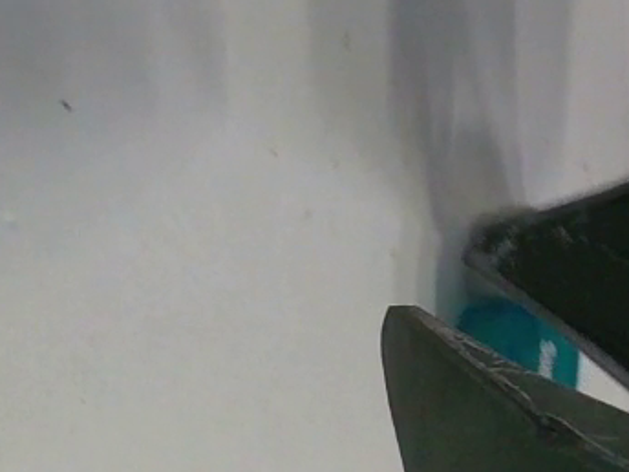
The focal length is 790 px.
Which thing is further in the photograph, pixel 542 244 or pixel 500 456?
pixel 542 244

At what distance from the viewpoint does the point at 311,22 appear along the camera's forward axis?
0.213m

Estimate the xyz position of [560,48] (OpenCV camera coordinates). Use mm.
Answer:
(85, -66, 296)

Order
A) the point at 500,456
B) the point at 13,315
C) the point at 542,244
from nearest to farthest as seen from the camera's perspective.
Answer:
the point at 500,456 → the point at 13,315 → the point at 542,244

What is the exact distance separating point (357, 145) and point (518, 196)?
0.256ft

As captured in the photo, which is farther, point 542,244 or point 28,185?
point 542,244

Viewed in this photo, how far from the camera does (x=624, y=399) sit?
322 mm

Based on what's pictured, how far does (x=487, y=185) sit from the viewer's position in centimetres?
26.7

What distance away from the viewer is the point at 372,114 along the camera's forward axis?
0.755 feet

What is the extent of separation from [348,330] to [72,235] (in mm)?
89

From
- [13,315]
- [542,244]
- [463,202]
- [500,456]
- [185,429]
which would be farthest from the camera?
[463,202]

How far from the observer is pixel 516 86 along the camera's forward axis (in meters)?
0.279

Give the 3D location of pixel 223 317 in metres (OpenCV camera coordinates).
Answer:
(-0.023, 0.020, 0.194)

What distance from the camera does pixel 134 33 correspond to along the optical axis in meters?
0.175

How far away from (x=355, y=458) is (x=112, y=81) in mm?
125

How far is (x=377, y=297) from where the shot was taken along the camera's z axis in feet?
0.762

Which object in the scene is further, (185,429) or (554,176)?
(554,176)

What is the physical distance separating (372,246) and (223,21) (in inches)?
3.04

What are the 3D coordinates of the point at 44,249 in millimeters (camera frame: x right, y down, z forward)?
(-57, 3, 160)

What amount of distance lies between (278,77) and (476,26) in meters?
0.087

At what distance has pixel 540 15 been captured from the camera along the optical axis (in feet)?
0.944

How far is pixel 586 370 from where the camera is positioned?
307 mm

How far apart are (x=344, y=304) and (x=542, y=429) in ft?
0.425
